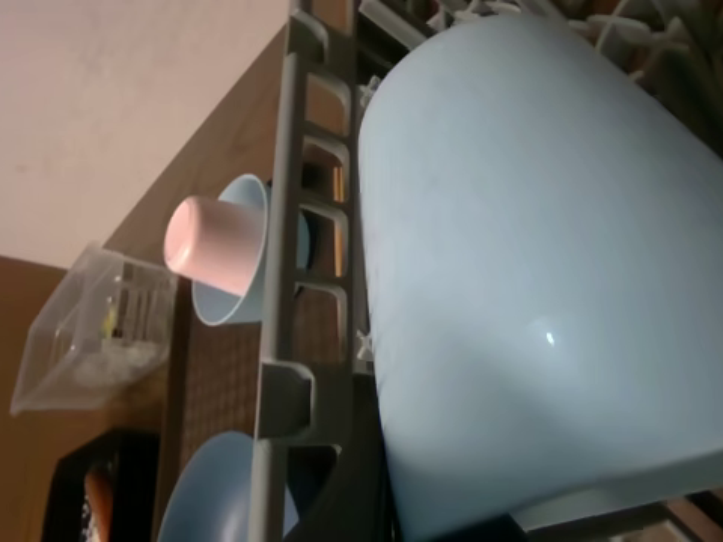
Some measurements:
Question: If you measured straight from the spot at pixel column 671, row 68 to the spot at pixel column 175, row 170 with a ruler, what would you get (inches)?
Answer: 26.2 inches or so.

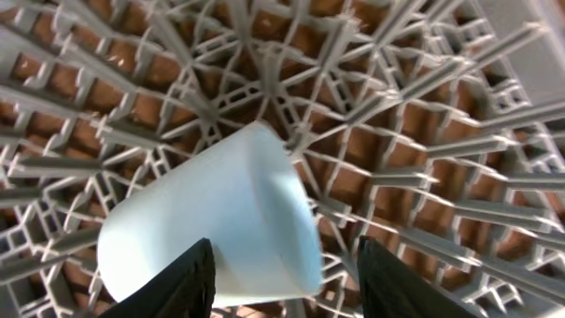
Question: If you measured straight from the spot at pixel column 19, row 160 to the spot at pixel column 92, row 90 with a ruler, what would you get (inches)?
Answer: 4.4 inches or so.

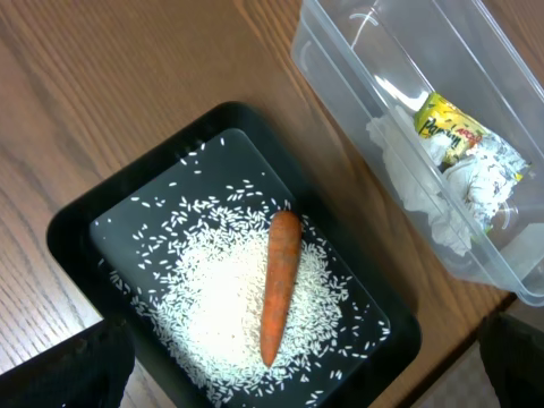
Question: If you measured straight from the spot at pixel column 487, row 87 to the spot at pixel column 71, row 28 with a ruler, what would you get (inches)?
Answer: 14.8 inches or so.

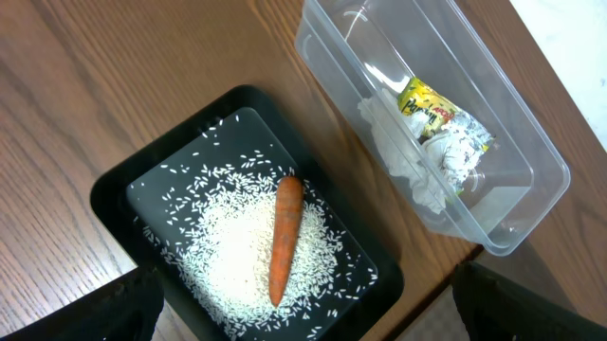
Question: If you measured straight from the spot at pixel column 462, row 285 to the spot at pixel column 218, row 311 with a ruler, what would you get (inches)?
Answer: 10.8 inches or so.

